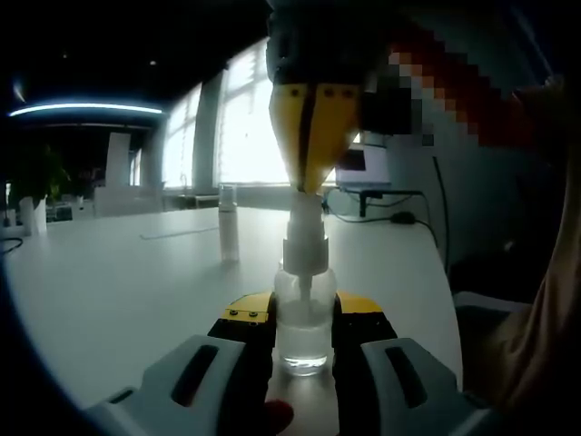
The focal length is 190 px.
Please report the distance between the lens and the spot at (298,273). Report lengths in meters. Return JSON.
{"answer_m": 0.087}
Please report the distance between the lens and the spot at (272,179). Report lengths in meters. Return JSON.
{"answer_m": 1.937}
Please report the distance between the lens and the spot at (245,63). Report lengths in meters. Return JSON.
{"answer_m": 1.953}
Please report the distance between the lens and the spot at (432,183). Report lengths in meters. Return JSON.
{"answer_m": 1.233}
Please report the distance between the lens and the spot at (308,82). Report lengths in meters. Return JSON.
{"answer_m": 0.085}
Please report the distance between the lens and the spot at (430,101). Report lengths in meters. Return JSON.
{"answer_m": 1.077}
